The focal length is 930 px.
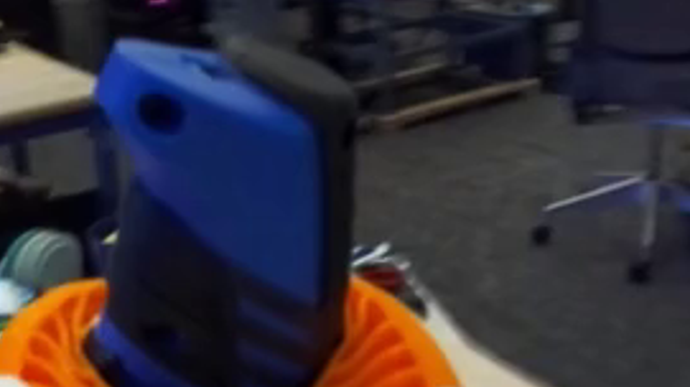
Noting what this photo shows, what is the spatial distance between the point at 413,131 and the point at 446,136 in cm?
15.1

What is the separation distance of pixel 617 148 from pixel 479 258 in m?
1.214

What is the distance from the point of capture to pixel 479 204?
11.109 ft

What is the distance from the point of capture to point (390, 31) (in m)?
4.250

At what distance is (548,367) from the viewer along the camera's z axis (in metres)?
2.374

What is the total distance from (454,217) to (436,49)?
57.15 inches

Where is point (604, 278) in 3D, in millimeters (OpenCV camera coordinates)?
(737, 250, 2829)

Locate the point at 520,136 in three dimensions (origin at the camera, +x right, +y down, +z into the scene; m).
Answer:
(0.731, -0.241, 4.141)

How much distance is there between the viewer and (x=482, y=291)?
276.4 centimetres

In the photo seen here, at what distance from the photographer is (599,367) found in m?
2.375

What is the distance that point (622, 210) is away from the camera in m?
3.332

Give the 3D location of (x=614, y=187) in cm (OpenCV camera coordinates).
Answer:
(85.2, -1.7, 316.8)

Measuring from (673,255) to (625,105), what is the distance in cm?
53.6

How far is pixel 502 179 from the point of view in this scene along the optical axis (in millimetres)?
3636

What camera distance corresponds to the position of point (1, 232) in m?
2.188

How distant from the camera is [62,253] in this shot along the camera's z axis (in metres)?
1.220
